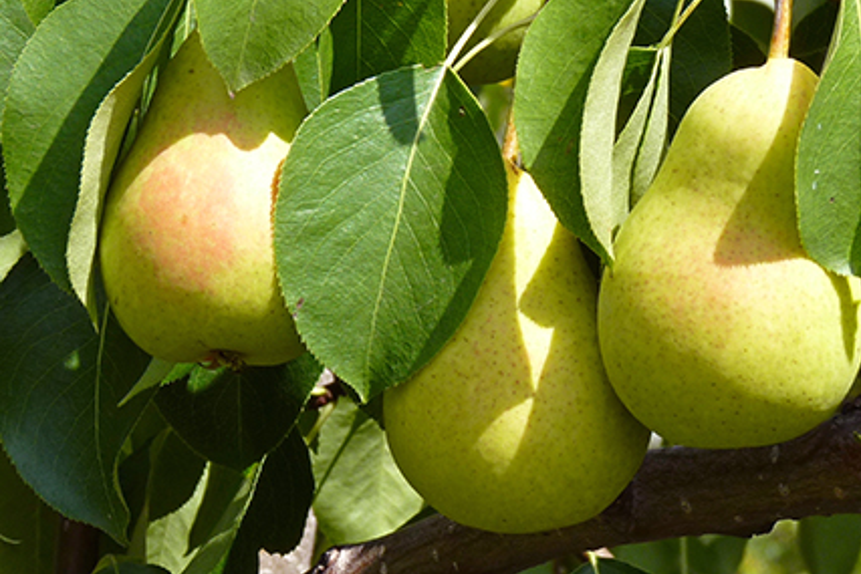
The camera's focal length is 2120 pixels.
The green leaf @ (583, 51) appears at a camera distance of 55.1 centimetres.
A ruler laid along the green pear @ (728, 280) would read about 9.4 centimetres.
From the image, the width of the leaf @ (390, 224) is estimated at 5.6 centimetres.
